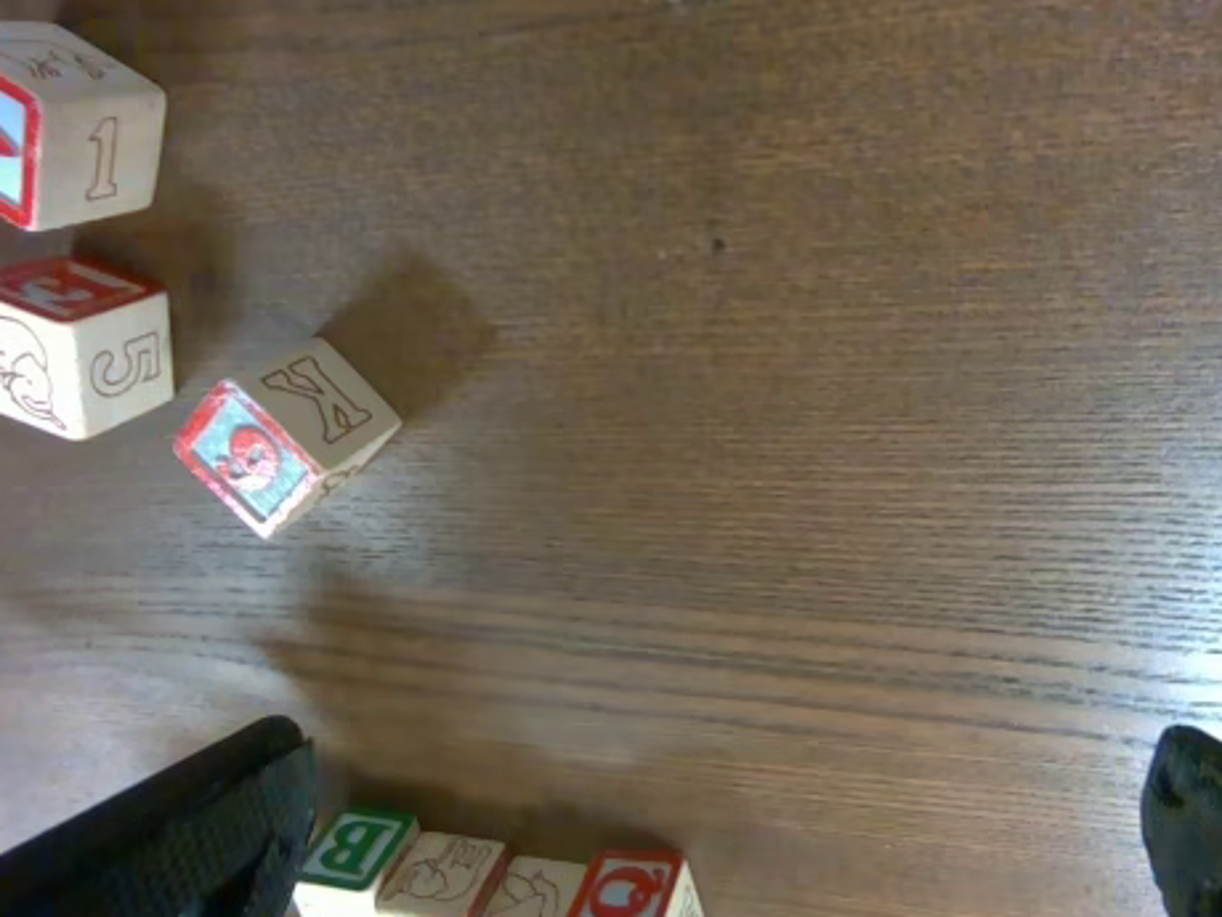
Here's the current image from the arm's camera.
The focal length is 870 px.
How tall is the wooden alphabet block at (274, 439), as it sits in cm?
3.1
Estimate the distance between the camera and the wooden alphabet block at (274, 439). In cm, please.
18.4
